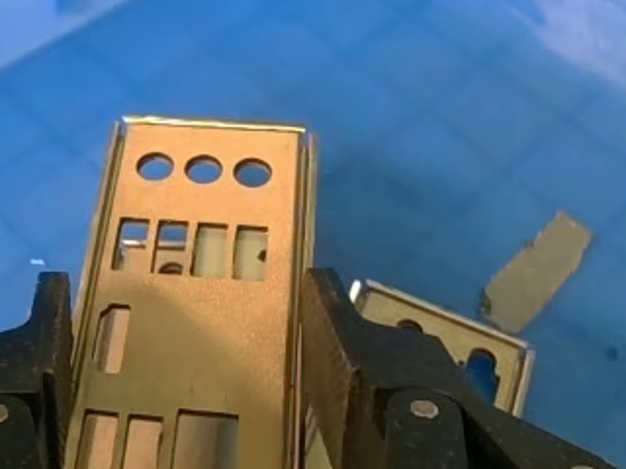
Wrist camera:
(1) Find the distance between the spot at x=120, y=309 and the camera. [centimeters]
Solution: Close to 17.5 cm.
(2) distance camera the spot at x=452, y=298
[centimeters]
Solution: I'd estimate 25.2 cm.
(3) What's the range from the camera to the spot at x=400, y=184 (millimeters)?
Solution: Roughly 275 mm from the viewpoint.
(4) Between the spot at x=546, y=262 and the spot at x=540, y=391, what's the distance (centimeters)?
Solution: It's about 4.3 cm.
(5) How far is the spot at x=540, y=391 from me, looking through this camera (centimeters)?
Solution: Around 23.9 cm.
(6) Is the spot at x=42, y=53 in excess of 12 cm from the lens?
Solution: yes
